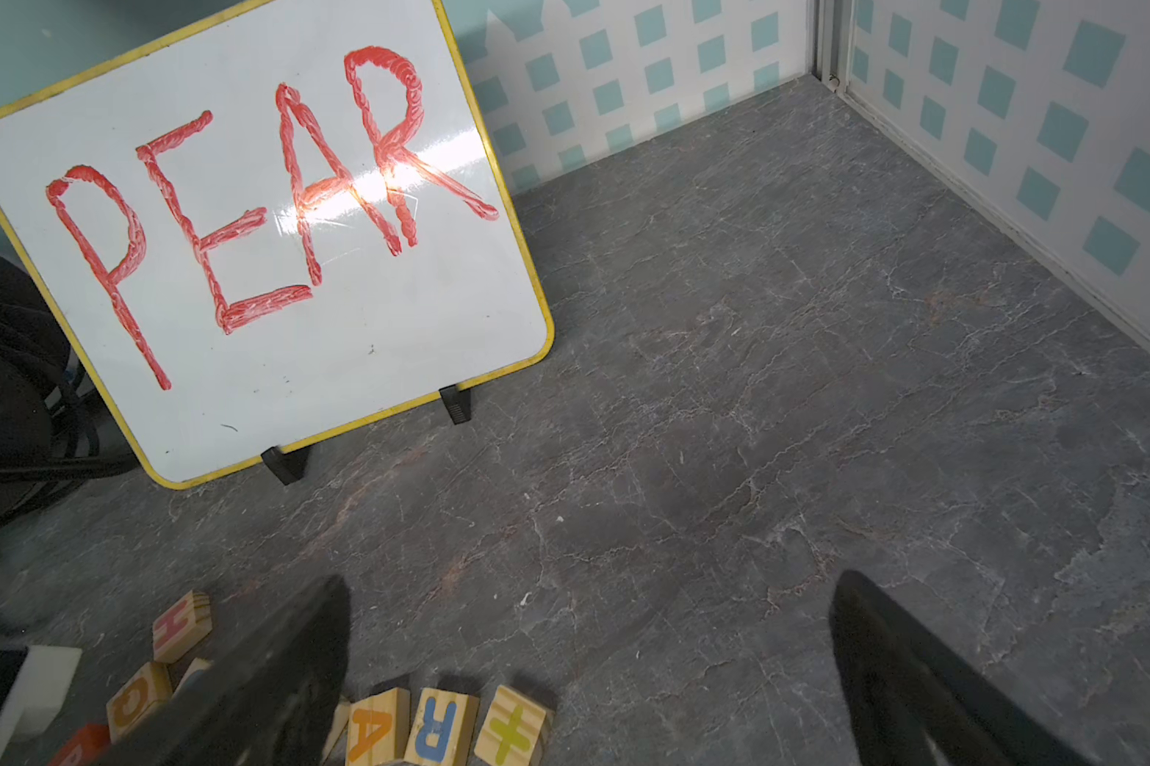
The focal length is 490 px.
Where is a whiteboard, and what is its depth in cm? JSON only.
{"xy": [379, 300], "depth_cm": 37.1}
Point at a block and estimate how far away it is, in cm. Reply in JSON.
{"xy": [438, 744], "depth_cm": 25.5}
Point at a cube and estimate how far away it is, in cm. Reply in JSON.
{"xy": [379, 720], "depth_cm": 27.0}
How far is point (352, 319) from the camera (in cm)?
37.4
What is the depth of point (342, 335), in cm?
37.7
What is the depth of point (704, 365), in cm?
36.2
